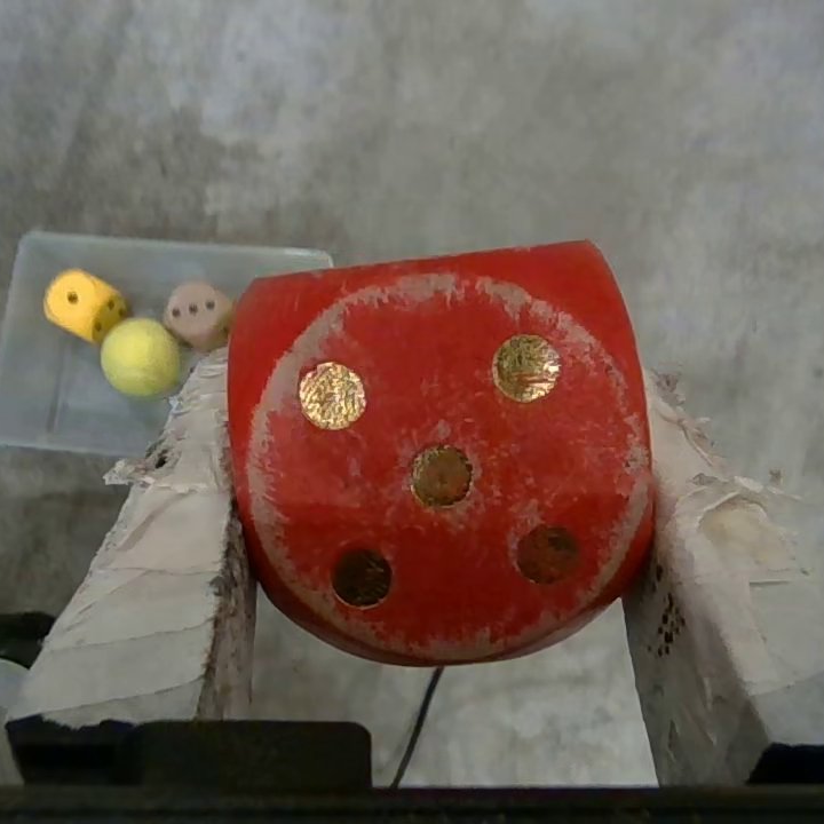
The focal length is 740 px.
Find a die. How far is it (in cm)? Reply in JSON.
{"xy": [199, 307], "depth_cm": 60.9}
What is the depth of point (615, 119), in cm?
66.2
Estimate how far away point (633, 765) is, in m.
0.57
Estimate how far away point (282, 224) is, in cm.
67.2
